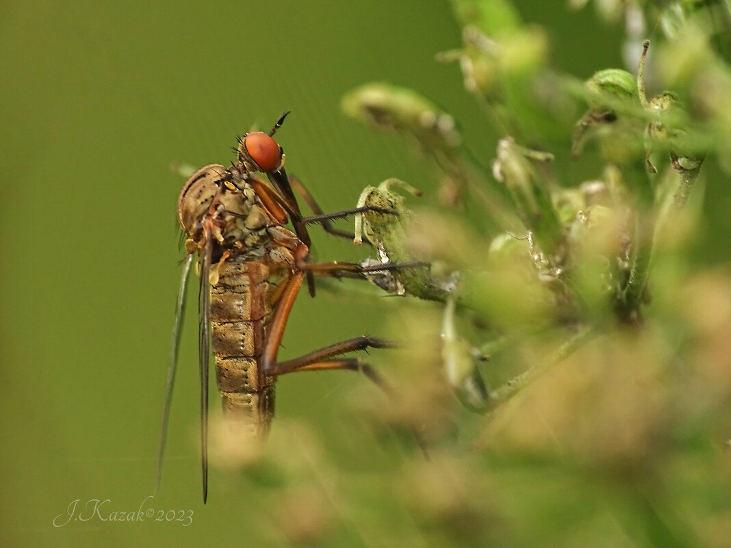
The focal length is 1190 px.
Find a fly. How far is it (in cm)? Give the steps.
Location: (253, 285)
Edges: (203, 501), (259, 133)
Size in the image = sqrt((259 - 203)^2 + (501 - 133)^2) = 372 px
True size: about 1.1 cm
Distance = focal length * true size / size in the image = 1190 * 1.1 / 372 = 3.5 cm
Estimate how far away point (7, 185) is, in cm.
4.6
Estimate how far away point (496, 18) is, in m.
0.028
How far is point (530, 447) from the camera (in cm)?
2.5
